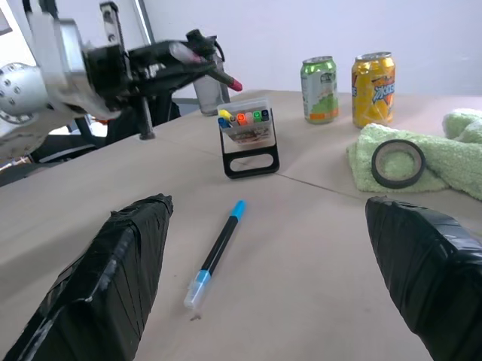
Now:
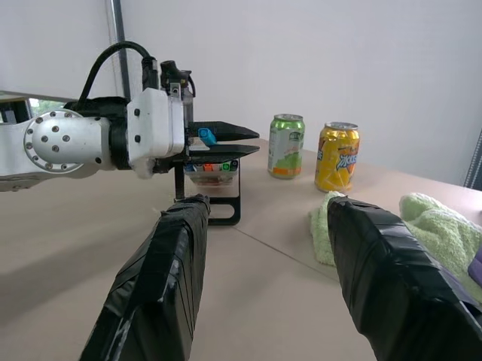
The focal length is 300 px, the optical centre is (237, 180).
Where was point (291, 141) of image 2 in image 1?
[323, 83]
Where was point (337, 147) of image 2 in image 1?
[371, 79]
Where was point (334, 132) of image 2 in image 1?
[366, 64]
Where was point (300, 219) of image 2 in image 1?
[339, 155]
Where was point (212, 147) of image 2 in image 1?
moved
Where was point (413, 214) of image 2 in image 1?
[456, 131]
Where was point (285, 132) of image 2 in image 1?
[316, 75]
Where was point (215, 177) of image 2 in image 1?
[251, 131]
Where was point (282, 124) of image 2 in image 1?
[312, 68]
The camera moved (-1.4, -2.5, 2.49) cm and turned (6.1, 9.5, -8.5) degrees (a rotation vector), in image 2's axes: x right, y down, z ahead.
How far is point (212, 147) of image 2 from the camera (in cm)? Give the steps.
Same point in image 1: it moved, so can't triangulate
Estimated depth ≈ 31.4 cm
